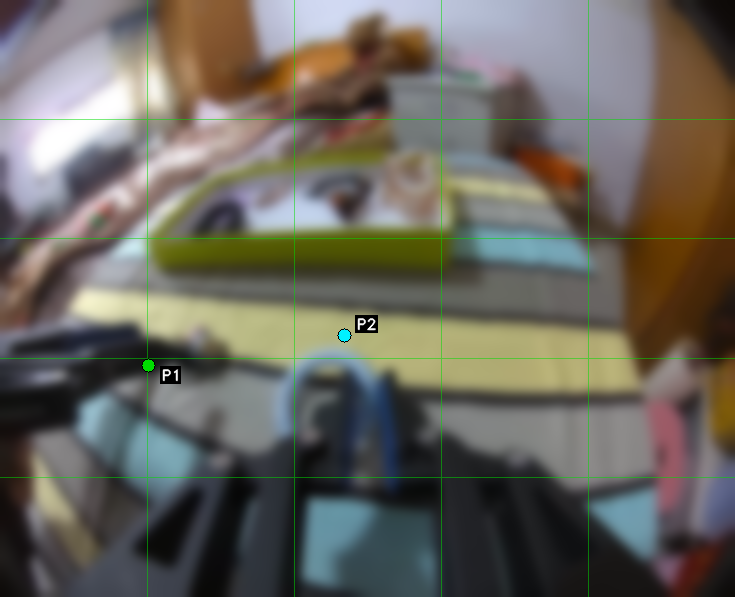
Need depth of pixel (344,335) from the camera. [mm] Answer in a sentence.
Relative to the camera, pixel (344,335) sits at a depth of 162 millimeters.
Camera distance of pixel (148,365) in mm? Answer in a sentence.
The range from the camera to pixel (148,365) is 111 millimeters.
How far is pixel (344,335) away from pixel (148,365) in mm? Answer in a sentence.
Pixel (344,335) and pixel (148,365) are 111 millimeters apart.
